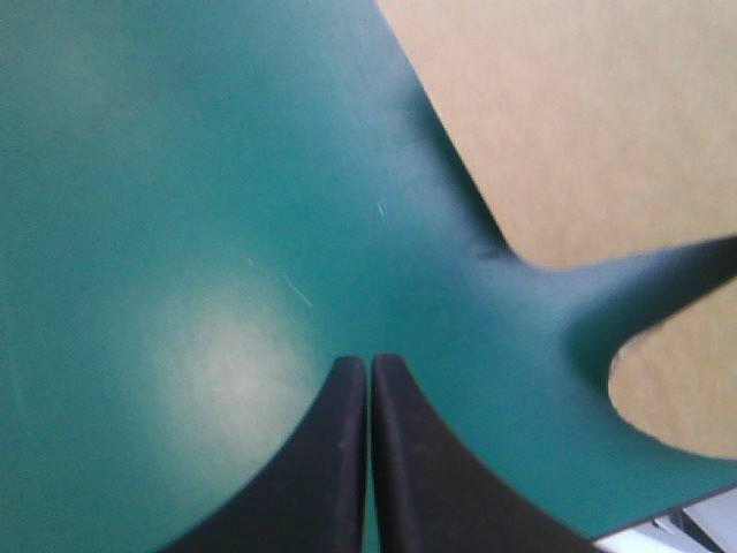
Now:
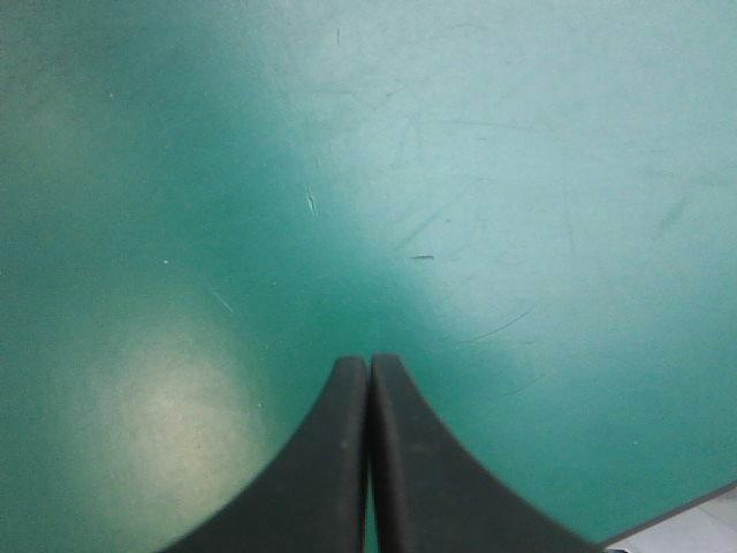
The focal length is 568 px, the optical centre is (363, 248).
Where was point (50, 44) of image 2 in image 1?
[143, 70]
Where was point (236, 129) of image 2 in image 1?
[311, 142]
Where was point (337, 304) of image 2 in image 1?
[407, 300]
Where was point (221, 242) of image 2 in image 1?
[300, 245]
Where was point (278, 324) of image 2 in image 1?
[353, 318]
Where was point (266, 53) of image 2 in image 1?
[337, 72]
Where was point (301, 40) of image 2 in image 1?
[368, 60]
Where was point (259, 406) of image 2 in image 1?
hidden
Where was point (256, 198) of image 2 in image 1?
[330, 205]
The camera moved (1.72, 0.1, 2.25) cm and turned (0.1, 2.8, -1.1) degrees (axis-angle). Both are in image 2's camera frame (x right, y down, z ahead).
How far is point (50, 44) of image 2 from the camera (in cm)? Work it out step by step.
In image 1: (143, 70)
Lens distortion: small
With the camera's turn undone = (143, 70) rotated by (-0.1, -2.8, 1.1) degrees = (114, 63)
Disparity in x = 114 - 50 = 64 px
Pixels from centre = 114 - 363 = -249 px
Depth = (focal length * move right - pixels from centre * move ahead) / disparity = (568 * 1.72 - (-249) * 2.25) / 64 = (976.96 - (-560.25)) / 64 = 1537.21 / 64 = 24.0 cm
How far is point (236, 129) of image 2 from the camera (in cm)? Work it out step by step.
In image 1: (311, 142)
Lens distortion: small
With the camera's turn undone = (311, 142) rotated by (-0.1, -2.8, 1.1) degrees = (285, 141)
Disparity in x = 285 - 236 = 49 px
Pixels from centre = 285 - 363 = -78 px
Depth = (focal length * move right - pixels from centre * move ahead) / disparity = (568 * 1.72 - (-78) * 2.25) / 49 = (976.96 - (-175.5)) / 49 = 1152.46 / 49 = 23.5 cm
